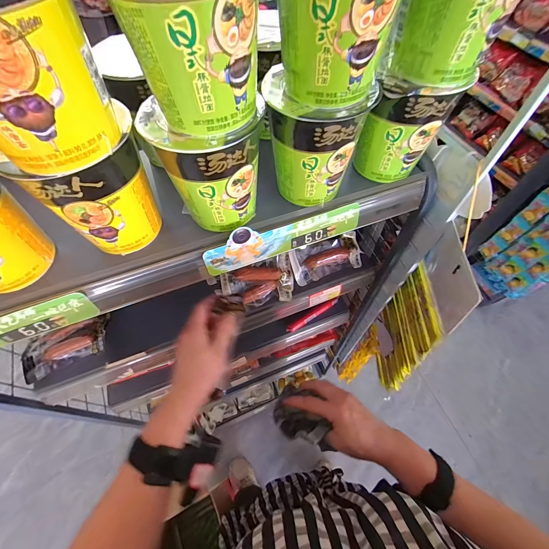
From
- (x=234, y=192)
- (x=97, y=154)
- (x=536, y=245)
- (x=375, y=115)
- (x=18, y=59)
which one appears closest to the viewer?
(x=18, y=59)

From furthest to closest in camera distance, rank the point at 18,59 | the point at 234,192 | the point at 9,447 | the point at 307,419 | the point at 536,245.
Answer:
the point at 9,447, the point at 536,245, the point at 307,419, the point at 234,192, the point at 18,59

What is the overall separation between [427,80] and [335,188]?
12.4cm

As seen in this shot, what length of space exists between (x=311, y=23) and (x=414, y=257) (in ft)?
1.294

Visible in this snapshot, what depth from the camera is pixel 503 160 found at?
1.299 m

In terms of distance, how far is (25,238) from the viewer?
25.9cm

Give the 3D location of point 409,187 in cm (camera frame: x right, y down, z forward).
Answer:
(17.9, -11.6, 36.7)

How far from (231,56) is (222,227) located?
0.163 m

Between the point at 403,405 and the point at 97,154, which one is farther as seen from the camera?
the point at 403,405

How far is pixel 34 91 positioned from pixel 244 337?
79.3 cm

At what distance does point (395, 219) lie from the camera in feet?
1.657

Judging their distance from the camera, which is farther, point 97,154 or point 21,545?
point 21,545

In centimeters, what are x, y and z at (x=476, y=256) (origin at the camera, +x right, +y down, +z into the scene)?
(103.1, -9.4, 141.3)

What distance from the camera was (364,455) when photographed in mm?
369

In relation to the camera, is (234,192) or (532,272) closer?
(234,192)

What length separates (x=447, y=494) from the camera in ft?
1.117

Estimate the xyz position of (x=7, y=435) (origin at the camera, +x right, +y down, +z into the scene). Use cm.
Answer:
(-126.9, 76.5, 131.3)

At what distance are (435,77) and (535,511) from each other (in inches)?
75.15

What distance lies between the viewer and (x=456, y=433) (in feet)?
4.418

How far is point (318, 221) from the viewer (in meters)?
0.334

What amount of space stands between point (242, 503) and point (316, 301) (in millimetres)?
736

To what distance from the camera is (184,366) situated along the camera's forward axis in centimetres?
34.1

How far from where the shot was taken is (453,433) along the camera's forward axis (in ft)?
4.419
